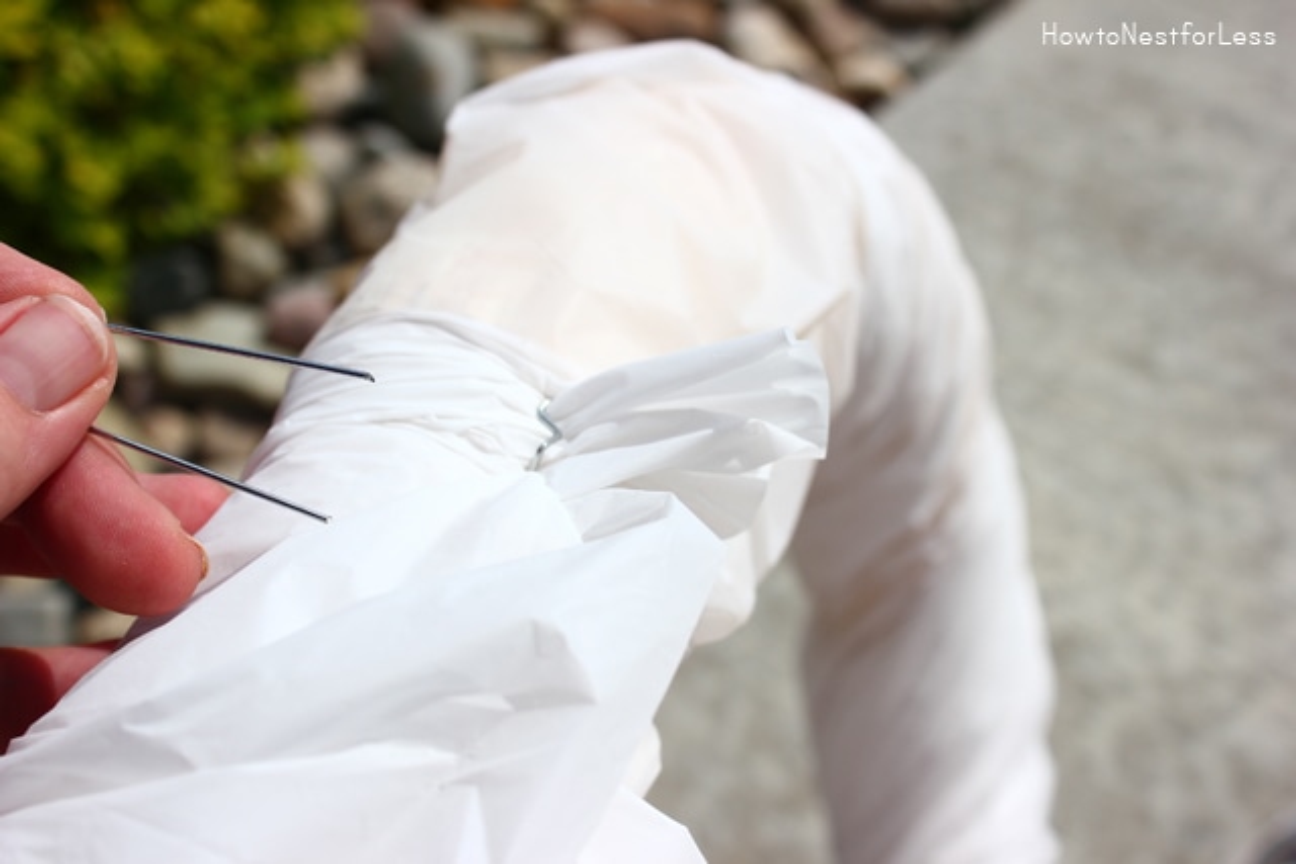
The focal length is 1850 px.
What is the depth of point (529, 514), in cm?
22.6
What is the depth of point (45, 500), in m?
0.227
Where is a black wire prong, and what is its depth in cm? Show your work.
Position in the image: (237, 351)
Edges: (108, 326), (373, 377)
Apparent size = sqrt((373 - 108)^2 + (377 - 326)^2) = 270 px
Physical size ≈ 3.4 cm
Depth = focal length * physical size / apparent size = 1850 * 3.4 / 270 = 23.3 cm
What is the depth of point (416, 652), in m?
0.215
